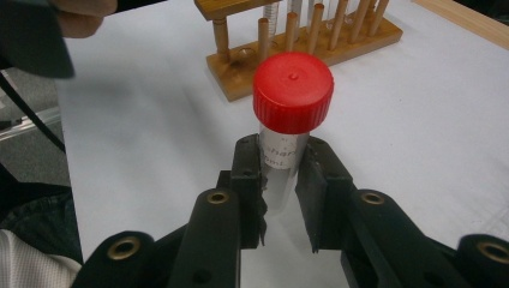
Does the part of the wooden test-tube rack at pixel (x=343, y=42) lie within pixel columns width / 2 to width?
Yes.
From the camera's own point of view, is the wooden test-tube rack at pixel (x=343, y=42) toward its left or right?
Right.
